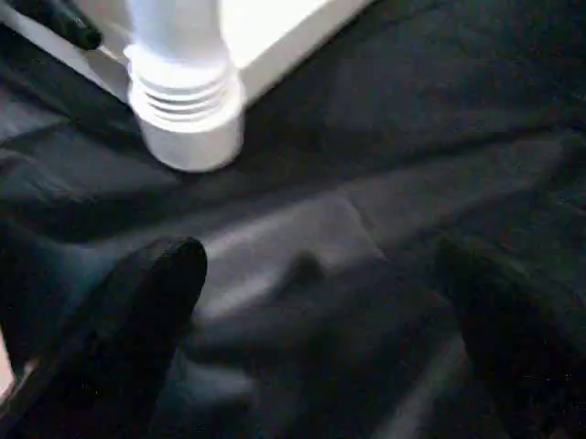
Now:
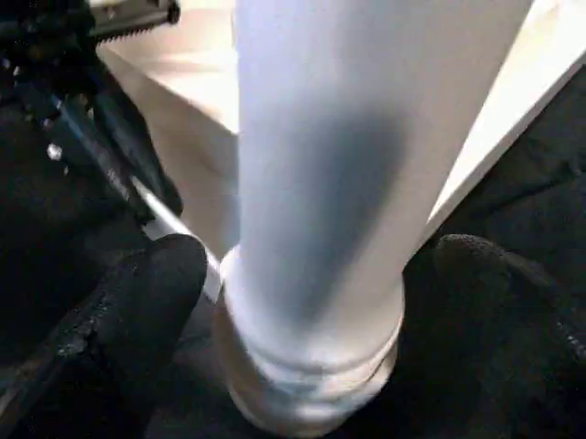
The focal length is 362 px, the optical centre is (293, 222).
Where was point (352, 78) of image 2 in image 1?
out of view
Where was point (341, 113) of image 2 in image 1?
out of view
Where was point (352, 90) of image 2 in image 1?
out of view
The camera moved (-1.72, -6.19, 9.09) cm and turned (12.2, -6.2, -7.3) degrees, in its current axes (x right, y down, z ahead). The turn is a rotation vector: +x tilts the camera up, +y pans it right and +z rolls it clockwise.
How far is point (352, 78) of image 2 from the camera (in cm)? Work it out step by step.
In image 1: out of view, so can't triangulate
Depth by eye ~ 5.0 cm
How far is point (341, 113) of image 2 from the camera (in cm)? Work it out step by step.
In image 1: out of view, so can't triangulate
Depth by eye ~ 5.4 cm
